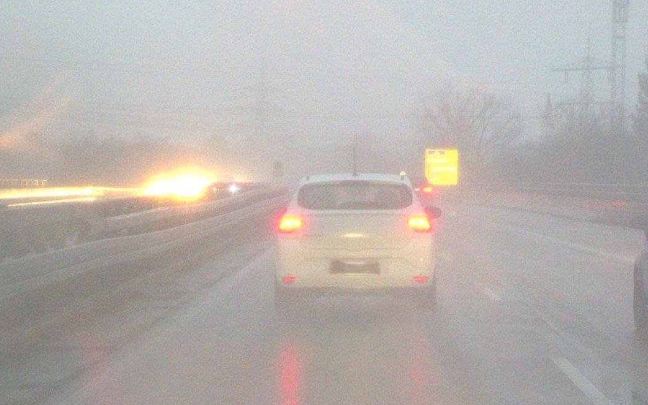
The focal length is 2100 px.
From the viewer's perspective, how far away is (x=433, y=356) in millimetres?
20914

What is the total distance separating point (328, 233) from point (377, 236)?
48 centimetres

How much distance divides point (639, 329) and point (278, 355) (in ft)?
17.6

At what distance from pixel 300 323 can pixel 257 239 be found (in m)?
0.95

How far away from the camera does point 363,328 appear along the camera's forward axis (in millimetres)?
20949

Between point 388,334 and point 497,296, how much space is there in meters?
1.15

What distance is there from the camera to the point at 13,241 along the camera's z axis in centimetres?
1943

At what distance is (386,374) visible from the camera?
20940 millimetres

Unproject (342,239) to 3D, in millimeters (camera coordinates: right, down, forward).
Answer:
(183, 366, 20992)

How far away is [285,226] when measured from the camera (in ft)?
69.0

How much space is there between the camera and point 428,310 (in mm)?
20943

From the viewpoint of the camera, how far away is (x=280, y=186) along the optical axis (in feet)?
69.1

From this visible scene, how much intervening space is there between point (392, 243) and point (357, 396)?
5.06 ft

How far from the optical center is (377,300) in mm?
20952

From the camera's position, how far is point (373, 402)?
20917mm

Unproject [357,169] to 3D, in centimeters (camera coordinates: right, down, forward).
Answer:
(33, -33, 2110)

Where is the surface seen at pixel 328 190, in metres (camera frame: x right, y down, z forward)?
(0.04, -0.12, 21.07)

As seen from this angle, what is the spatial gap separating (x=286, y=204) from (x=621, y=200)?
17.1ft
